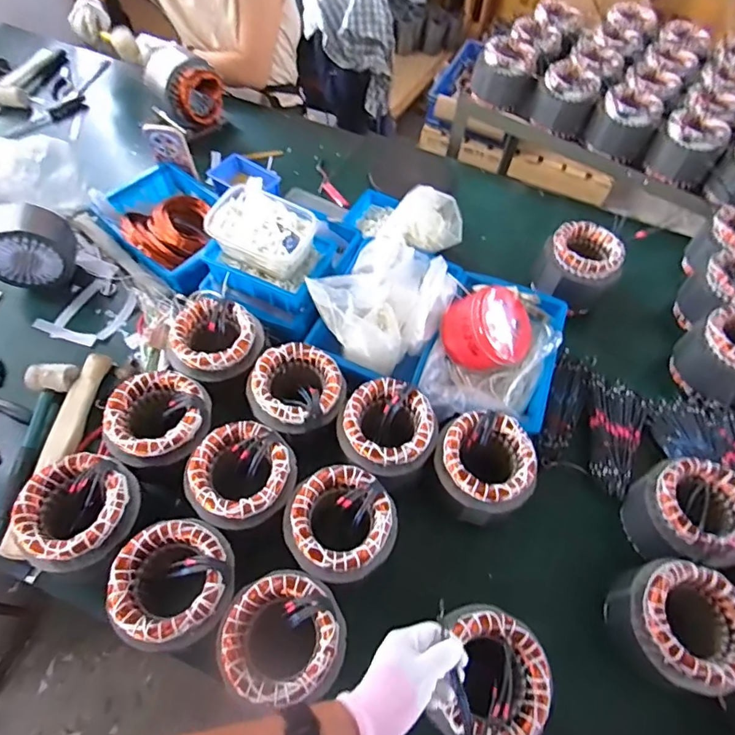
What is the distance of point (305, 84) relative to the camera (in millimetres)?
1810

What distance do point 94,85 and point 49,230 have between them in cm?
76.4

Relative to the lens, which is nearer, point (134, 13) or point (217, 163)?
point (217, 163)

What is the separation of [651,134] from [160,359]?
4.089 ft

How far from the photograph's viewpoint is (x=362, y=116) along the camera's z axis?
1830mm

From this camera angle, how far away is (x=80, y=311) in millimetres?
972

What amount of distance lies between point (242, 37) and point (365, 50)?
20.26 inches

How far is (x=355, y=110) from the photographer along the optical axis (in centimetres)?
180.6

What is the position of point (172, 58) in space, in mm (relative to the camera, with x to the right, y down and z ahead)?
(-450, -712, 1124)

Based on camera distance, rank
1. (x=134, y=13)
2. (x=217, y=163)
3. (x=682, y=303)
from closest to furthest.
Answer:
(x=682, y=303) → (x=217, y=163) → (x=134, y=13)

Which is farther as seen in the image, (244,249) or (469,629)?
(244,249)

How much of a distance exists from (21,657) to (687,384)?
172.9cm

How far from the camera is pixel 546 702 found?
55.3 centimetres

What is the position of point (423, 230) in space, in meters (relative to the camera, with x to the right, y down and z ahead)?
(0.108, -0.264, 0.945)

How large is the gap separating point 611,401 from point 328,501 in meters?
0.540

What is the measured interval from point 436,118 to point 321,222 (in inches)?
74.69

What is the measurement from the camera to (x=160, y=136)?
40.19 inches

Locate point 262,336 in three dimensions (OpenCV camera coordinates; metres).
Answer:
(-0.174, -0.052, 0.815)

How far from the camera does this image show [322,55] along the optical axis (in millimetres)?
1696

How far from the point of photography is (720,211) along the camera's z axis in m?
1.063

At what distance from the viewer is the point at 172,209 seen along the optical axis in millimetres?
1042

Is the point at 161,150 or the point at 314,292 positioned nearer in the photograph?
the point at 314,292

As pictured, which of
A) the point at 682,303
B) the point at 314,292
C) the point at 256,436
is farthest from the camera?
the point at 682,303
